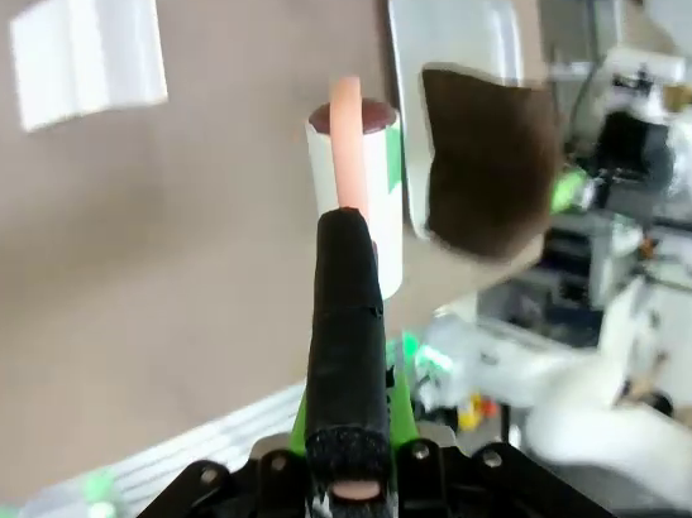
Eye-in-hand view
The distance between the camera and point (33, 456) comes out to 37cm.
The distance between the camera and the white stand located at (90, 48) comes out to 27cm.
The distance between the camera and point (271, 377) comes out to 55cm.
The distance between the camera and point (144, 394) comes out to 44cm.
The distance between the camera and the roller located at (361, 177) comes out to 18cm.
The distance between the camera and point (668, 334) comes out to 255cm.
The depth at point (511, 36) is 71cm.
